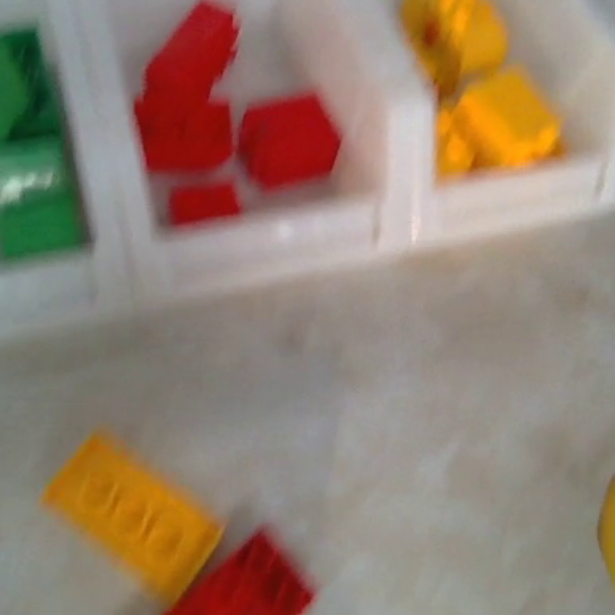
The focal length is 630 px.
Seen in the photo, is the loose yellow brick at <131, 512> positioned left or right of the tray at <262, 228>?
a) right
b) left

b

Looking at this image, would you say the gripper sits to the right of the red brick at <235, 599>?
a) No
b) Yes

b

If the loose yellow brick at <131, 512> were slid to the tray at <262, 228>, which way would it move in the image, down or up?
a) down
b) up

b

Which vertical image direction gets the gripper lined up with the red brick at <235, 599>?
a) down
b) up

a

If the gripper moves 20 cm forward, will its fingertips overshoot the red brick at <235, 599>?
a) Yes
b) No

a

